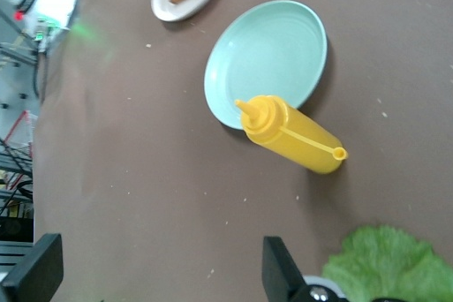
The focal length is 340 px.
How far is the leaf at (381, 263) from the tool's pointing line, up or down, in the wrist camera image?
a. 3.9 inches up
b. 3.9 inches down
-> b
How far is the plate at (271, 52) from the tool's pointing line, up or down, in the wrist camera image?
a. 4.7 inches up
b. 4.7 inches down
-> a
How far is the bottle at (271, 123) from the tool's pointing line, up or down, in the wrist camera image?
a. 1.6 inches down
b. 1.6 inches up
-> b
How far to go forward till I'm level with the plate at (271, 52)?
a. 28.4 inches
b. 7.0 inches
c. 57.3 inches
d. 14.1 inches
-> d
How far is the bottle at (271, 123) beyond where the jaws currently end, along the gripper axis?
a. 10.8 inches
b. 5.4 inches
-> b
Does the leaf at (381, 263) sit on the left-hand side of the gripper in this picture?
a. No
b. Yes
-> a
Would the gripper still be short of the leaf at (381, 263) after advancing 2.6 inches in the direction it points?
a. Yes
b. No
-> a
